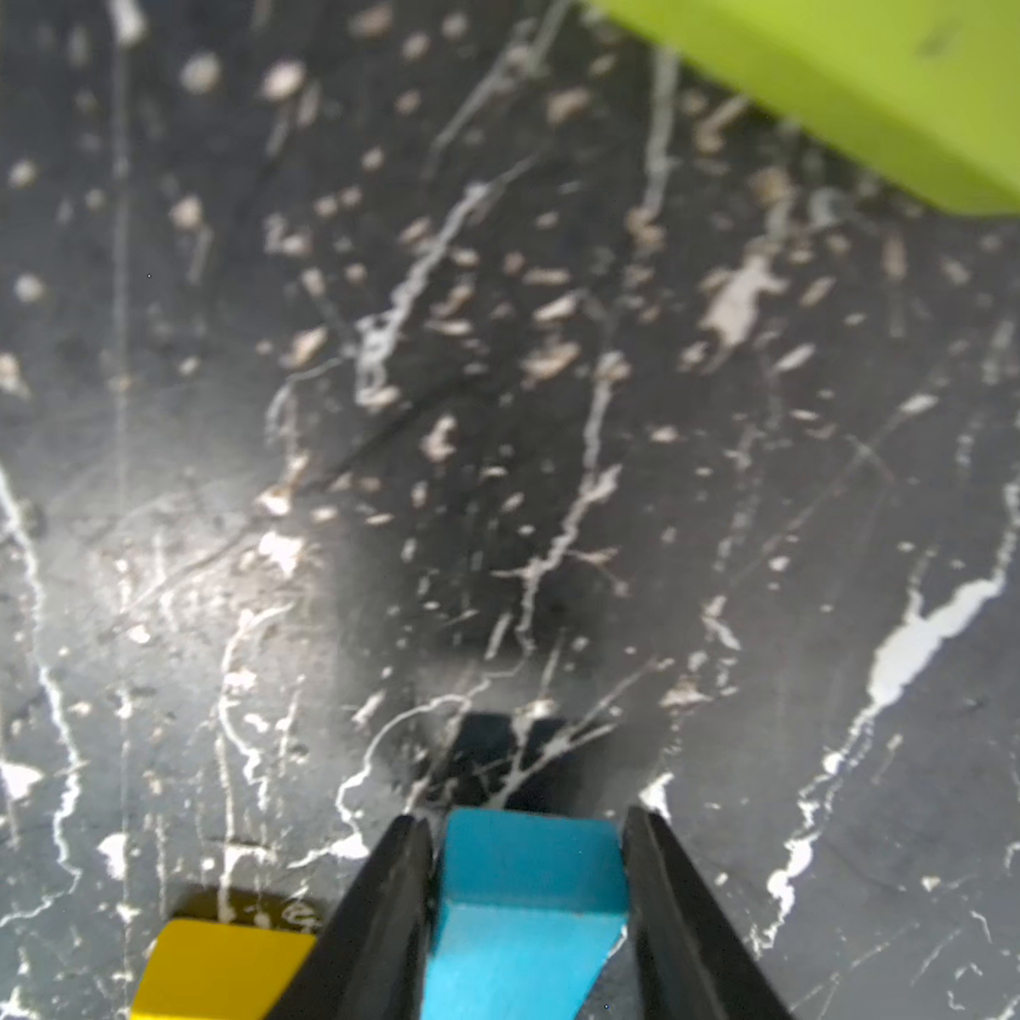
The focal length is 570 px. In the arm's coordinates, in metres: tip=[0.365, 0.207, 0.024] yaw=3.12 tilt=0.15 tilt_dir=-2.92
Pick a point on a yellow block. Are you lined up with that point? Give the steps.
Yellow block: at (218, 968)
Going straight down, the gripper lands at: (534, 843)
Error right in the image ~ -0.056 m
Error up in the image ~ -0.026 m
Image right, in the arm's axes = (cos(yaw), sin(yaw)) = (cos(3.12), sin(3.12)) = (-1.000, 0.022)
Image up, in the arm's axes = (-sin(yaw), cos(yaw)) = (-0.022, -1.000)
Move = error right * image right + error up * image up = -0.056 * (-1.000, 0.022) + (-0.026) * (-0.022, -1.000) = (0.057, 0.025) m
New position = tip + move = (0.365, 0.207) + (0.057, 0.025) = (0.422, 0.232) m
Distance to move = sqrt(0.057**2 + 0.025**2) = 0.062 m
Lined up (within 0.02 m)? 0.062 >= 0.02, so no
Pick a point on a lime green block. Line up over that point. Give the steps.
Lime green block: at (912, 81)
Going straight down, the gripper lands at: (534, 843)
Error right in the image ~ 0.032 m
Error up in the image ~ 0.098 m
Image right, in the arm's axes = (cos(yaw), sin(yaw)) = (cos(3.12), sin(3.12)) = (-1.000, 0.022)
Image up, in the arm's axes = (-sin(yaw), cos(yaw)) = (-0.022, -1.000)
Move = error right * image right + error up * image up = 0.032 * (-1.000, 0.022) + 0.098 * (-0.022, -1.000) = (-0.034, -0.097) m
New position = tip + move = (0.365, 0.207) + (-0.034, -0.097) = (0.331, 0.110) m
Distance to move = sqrt((-0.034)**2 + (-0.097)**2) = 0.103 m
Lined up before the move (within 0.02 m)? 0.103 >= 0.02, so no
